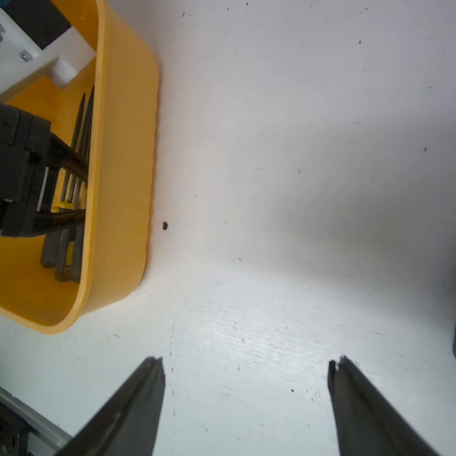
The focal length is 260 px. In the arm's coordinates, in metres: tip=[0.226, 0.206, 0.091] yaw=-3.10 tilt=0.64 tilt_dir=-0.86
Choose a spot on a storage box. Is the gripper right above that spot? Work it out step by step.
Storage box: at (124, 158)
Going straight down, the gripper lands at: (295, 311)
Gap right in the picture ≈ -0.116 m
Gap up in the picture ≈ 0.100 m
Picture right, in the arm's axes = (cos(yaw), sin(yaw)) = (cos(-3.10), sin(-3.10)) = (-0.999, -0.042)
Picture up, in the arm's axes = (-sin(yaw), cos(yaw)) = (0.042, -0.999)
Move = gap right × picture right + gap up × picture up = -0.116 × (-0.999, -0.042) + 0.100 × (0.042, -0.999) = (0.120, -0.095) m
Target = tip + move = (0.226, 0.206) + (0.120, -0.095) = (0.346, 0.111) m
Distance to move = √(0.120² + (-0.095)²) = 0.153 m
Lined up (within 0.02 m)? 0.153 ≥ 0.02, so no
